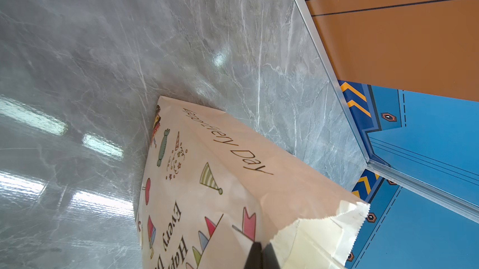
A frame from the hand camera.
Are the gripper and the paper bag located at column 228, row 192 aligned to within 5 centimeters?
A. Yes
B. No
A
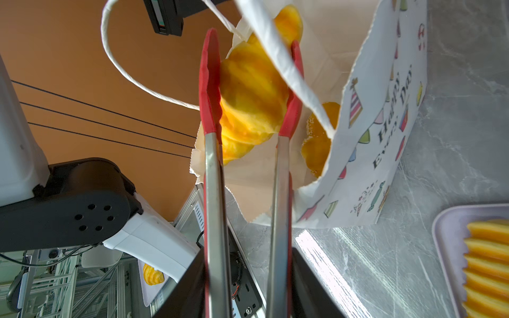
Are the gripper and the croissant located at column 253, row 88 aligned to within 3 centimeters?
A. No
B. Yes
A
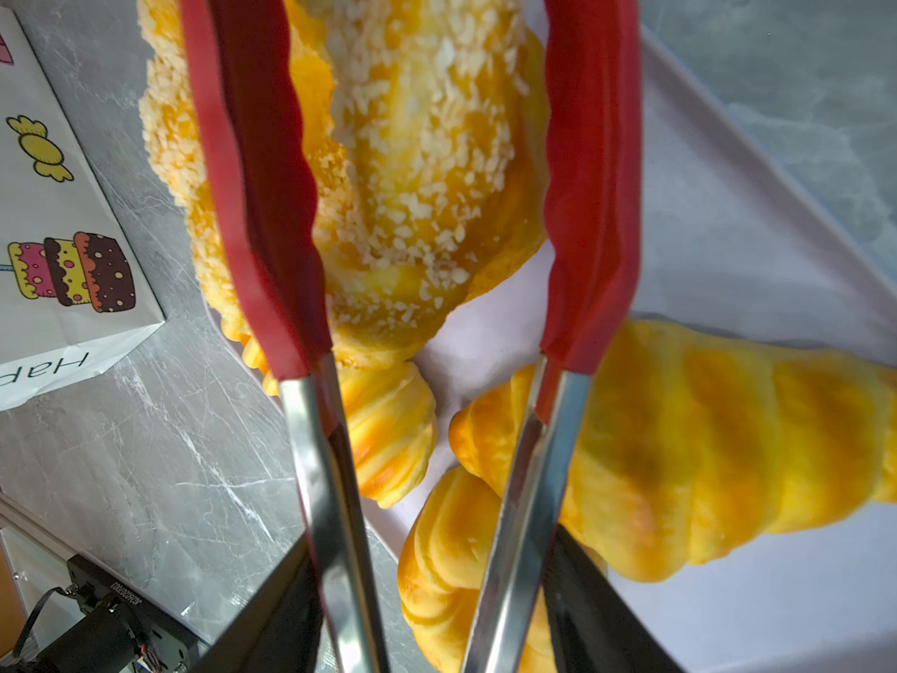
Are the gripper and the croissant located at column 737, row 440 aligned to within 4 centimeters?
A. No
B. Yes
A
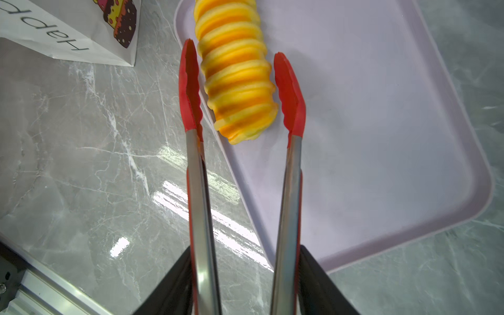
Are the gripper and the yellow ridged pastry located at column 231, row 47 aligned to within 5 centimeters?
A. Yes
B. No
B
